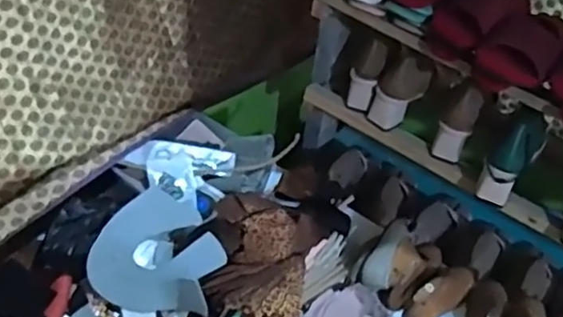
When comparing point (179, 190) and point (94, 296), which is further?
point (179, 190)

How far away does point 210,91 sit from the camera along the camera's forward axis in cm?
115.8

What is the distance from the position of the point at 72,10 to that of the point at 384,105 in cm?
49.6

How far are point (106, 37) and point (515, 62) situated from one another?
573 millimetres

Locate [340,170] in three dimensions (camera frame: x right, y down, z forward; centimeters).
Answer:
(11.3, 2.1, 116.8)

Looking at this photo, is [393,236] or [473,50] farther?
[393,236]

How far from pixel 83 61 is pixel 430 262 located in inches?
23.38

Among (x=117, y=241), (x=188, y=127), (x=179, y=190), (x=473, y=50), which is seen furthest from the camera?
(x=188, y=127)

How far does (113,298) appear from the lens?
84.1cm

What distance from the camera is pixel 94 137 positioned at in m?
0.939

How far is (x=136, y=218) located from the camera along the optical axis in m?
0.887

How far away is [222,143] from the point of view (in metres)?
1.064

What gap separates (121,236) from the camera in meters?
0.870

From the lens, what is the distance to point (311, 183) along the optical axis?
1.083 m

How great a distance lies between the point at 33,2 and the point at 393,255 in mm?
586

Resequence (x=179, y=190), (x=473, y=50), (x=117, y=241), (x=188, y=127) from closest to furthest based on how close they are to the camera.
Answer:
(x=473, y=50), (x=117, y=241), (x=179, y=190), (x=188, y=127)

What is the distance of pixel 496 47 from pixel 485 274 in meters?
0.440

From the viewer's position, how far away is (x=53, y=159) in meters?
0.896

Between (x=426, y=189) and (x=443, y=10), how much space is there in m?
0.516

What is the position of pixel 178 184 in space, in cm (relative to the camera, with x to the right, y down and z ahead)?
(-16.1, 3.9, 96.9)

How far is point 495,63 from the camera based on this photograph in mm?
756

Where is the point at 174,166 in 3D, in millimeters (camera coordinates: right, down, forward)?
(-170, 11, 986)
